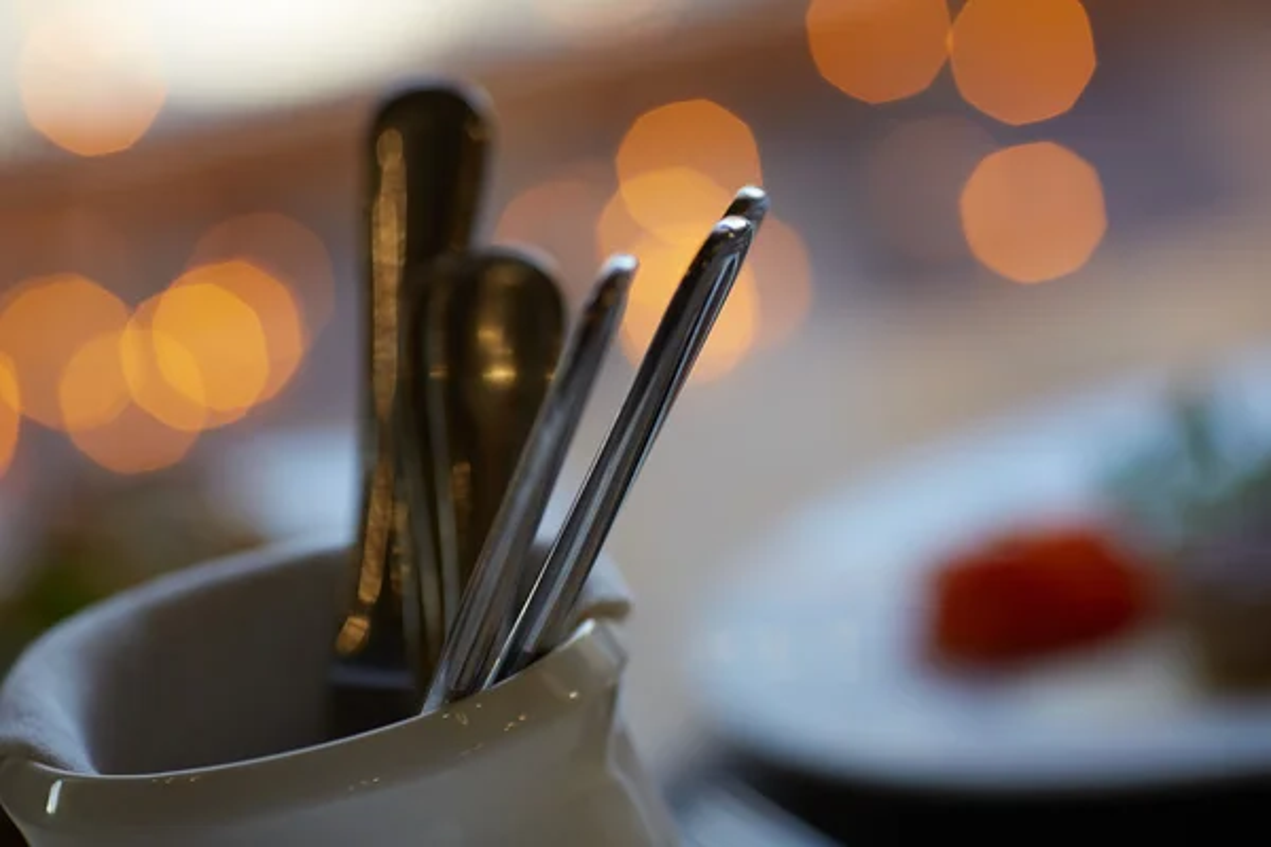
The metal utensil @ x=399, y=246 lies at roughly 38.8 centimeters from the camera.
